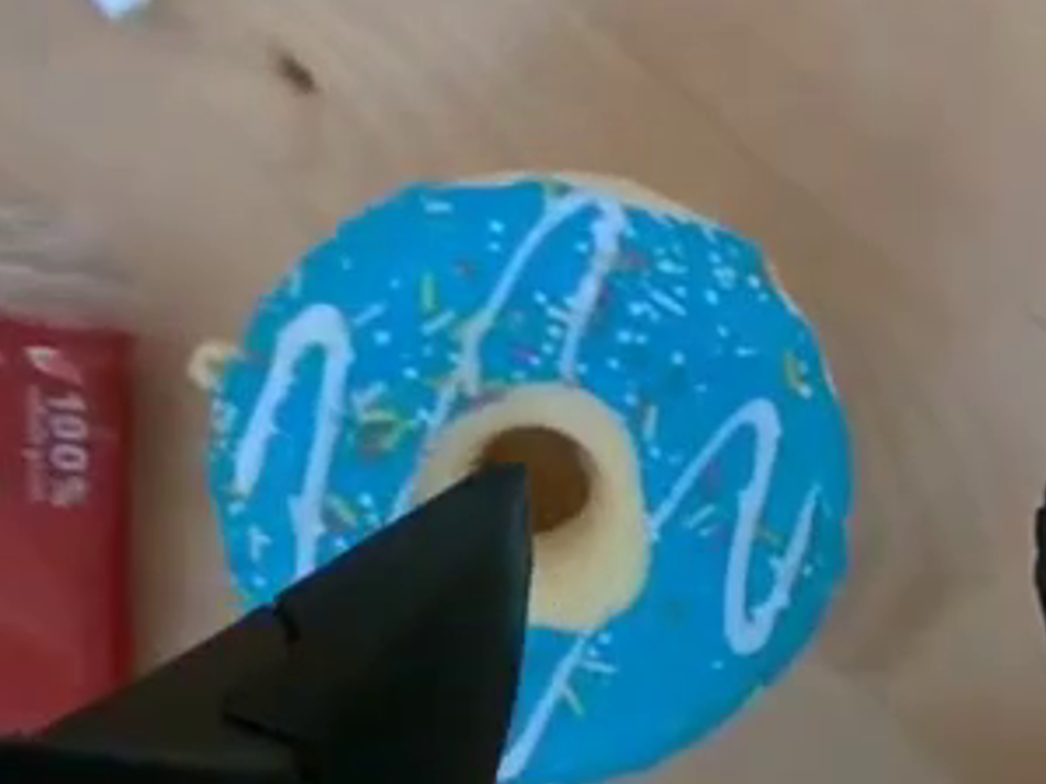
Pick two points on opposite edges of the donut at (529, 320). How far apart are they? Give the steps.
Real size ≈ 8.2 cm
Edge pixels: (329, 239), (753, 691)
Size in the image = √((753 - 329)² + (691 - 239)²) = 620 px
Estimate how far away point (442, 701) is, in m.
0.079
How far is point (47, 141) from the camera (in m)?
0.159
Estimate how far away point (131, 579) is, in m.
0.171
